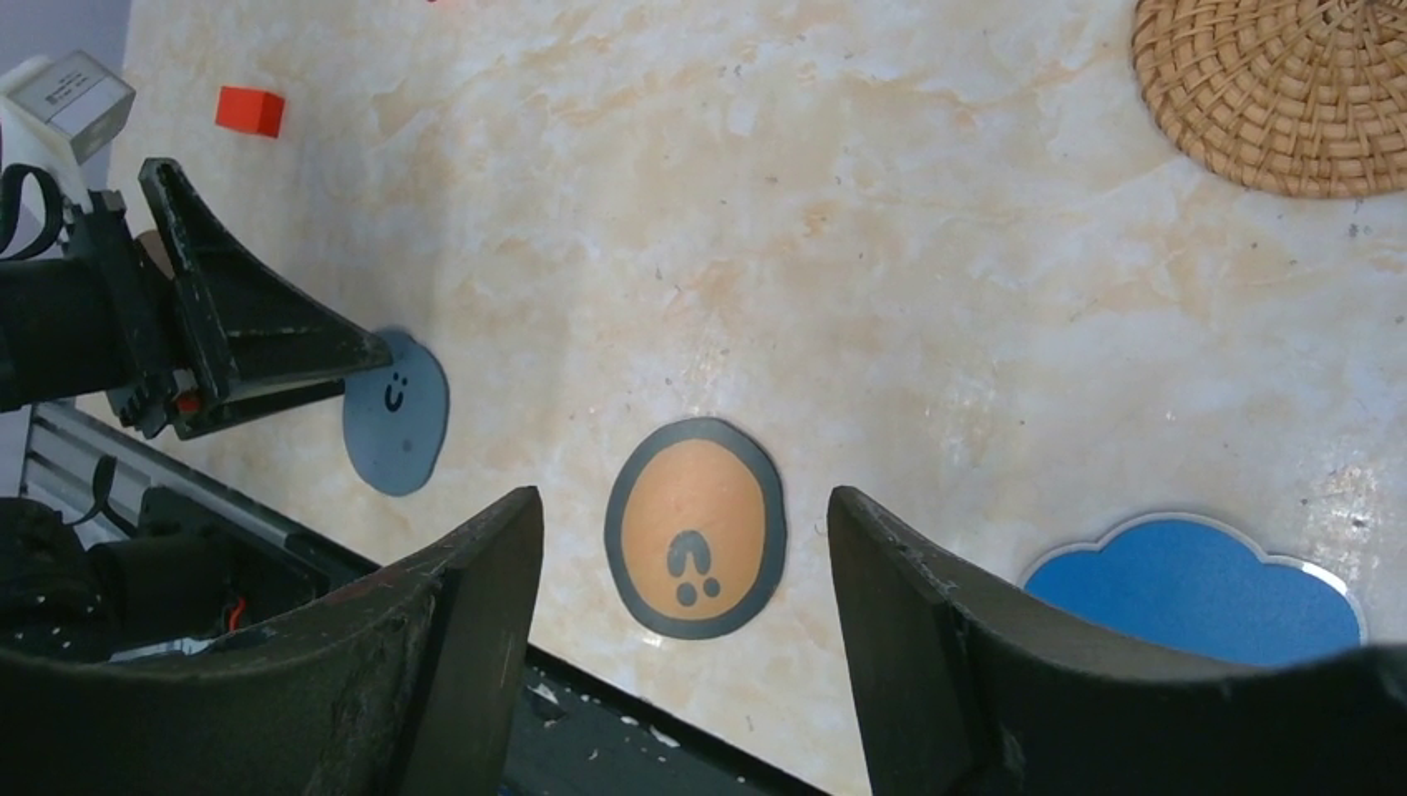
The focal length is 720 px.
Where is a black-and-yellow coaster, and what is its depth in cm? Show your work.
Location: (696, 518)
Endpoints: (695, 418), (695, 639)
Size in the image = 639 - 418 = 221 px
Physical size ~ 8.9 cm
Depth = focal length * physical size / size in the image = 720 * 8.9 / 221 = 29.0 cm
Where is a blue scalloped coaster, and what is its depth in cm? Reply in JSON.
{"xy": [1180, 584], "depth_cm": 21.3}
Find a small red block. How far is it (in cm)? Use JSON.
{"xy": [251, 108], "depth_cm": 43.7}
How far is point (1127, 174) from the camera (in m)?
0.224
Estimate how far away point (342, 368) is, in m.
0.333
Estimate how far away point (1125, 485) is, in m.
0.221
